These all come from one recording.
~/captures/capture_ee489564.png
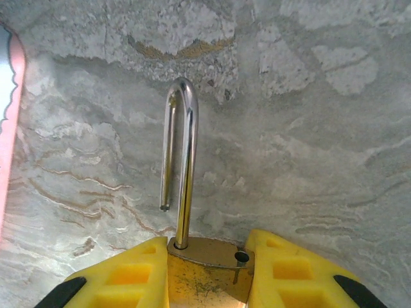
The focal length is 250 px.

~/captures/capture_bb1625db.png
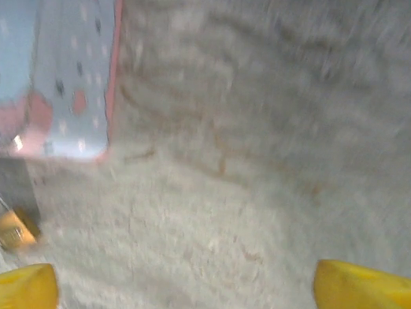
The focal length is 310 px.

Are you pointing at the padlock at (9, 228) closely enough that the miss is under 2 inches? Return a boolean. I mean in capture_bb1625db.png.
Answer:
false
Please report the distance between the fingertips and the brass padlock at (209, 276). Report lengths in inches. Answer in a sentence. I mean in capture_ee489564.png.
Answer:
The brass padlock at (209, 276) is 0.7 inches away.
